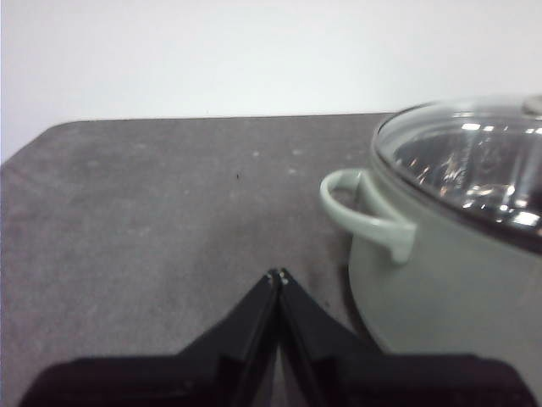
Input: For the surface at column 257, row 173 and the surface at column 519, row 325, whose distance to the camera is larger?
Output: The surface at column 257, row 173
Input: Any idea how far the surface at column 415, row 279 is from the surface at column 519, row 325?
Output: 5.0cm
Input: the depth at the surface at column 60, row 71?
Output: 70.7cm
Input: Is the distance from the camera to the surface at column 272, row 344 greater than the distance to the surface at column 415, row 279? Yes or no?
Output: No
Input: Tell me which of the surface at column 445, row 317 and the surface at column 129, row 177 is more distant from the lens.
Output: The surface at column 129, row 177
